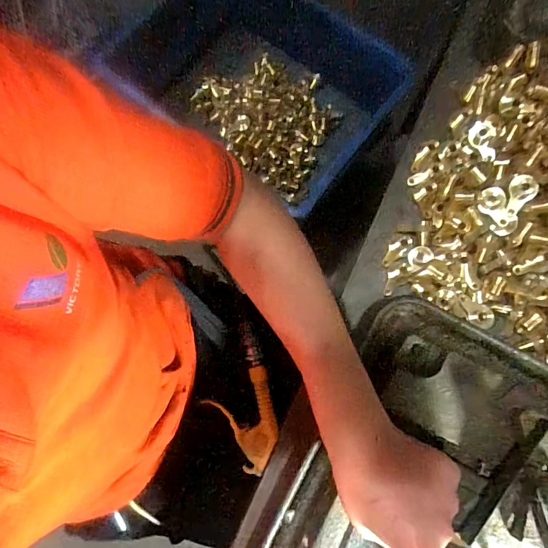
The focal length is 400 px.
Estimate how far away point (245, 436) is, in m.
0.50
